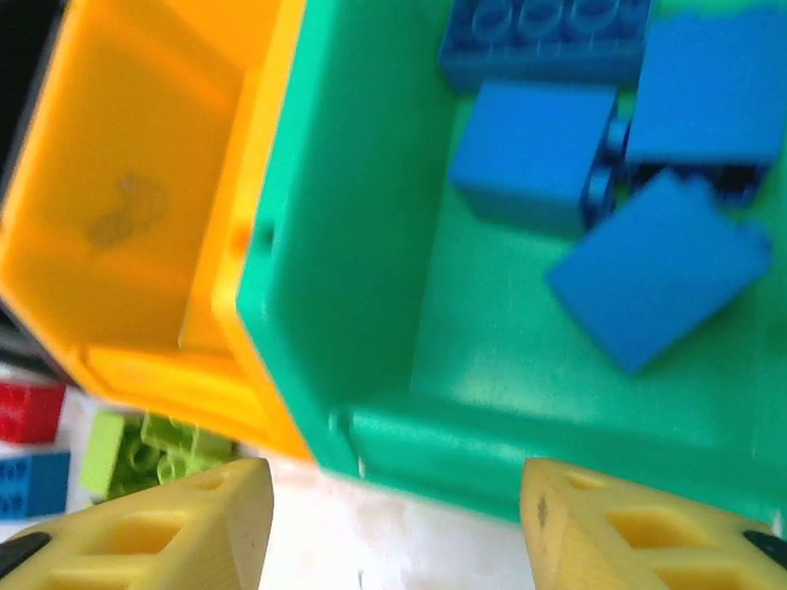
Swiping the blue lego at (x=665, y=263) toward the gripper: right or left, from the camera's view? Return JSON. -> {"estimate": "left"}
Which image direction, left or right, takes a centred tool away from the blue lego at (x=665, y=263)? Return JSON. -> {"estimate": "left"}
